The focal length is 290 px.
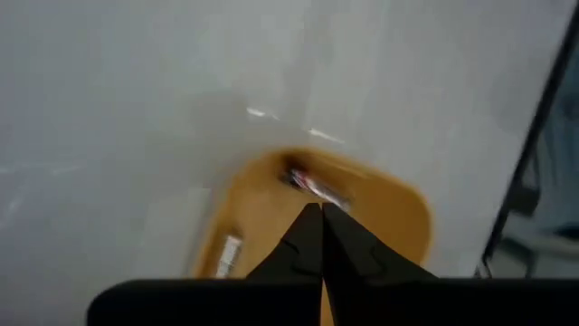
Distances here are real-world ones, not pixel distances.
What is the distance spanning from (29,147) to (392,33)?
0.225 metres

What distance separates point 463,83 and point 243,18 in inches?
6.43

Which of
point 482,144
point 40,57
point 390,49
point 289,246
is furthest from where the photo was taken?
point 482,144

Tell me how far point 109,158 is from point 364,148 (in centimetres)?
15.9

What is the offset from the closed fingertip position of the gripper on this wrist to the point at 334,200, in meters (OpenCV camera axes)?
(0.019, 0.005, 0.091)

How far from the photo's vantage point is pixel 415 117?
0.688ft

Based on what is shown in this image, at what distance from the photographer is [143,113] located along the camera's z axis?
0.544ft

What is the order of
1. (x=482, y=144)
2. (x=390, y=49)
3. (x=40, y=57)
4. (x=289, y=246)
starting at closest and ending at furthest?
(x=289, y=246) → (x=40, y=57) → (x=390, y=49) → (x=482, y=144)

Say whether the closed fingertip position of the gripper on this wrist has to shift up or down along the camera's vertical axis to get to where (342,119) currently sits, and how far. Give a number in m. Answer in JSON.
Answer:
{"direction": "up", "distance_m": 0.050}

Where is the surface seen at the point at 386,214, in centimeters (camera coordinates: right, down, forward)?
(7.0, 3.5, 21.4)

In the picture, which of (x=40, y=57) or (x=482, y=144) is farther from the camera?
(x=482, y=144)

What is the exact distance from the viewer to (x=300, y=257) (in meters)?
0.065

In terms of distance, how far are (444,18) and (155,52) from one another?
191 millimetres

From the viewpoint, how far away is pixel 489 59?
0.217 m

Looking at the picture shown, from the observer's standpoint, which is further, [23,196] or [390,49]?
[390,49]

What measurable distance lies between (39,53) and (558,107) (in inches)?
14.37

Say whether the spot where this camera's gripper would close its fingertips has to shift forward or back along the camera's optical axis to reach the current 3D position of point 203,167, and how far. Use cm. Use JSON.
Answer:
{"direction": "forward", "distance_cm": 7.0}

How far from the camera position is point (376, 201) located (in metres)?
0.211

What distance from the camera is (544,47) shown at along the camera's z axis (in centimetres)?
22.7

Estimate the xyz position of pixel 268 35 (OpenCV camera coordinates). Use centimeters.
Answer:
(-1.4, -7.8, 17.5)

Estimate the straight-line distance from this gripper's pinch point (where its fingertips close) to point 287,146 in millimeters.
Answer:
88

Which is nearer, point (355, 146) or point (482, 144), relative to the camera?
point (355, 146)

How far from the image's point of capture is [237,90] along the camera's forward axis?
0.579 ft

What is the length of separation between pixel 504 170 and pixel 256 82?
21.3 cm

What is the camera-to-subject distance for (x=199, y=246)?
0.188 m

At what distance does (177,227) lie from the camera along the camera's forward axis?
0.182m

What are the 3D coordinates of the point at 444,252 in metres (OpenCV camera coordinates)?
(0.125, 0.071, 0.238)
